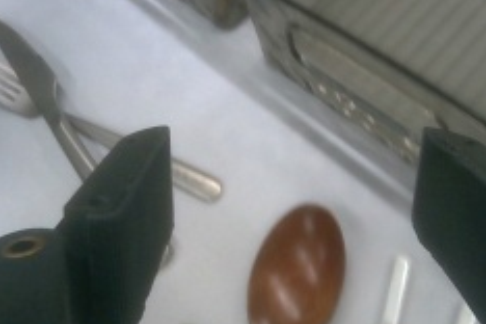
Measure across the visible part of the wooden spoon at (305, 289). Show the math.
Real span: about 4.2 cm
Edge pixels: (248, 289), (341, 289)
Span in the image = 341 - 248 = 93 px
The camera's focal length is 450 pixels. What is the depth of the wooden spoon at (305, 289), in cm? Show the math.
Depth = focal length * real span / span in the image = 450 * 4.2 / 93 = 20.3 cm
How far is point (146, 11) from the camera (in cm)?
30.8
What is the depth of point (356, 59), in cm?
17.9
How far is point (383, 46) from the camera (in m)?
0.257
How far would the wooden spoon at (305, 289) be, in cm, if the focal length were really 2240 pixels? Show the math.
Depth = focal length * real span / span in the image = 2240 * 4.2 / 93 = 101.2 cm
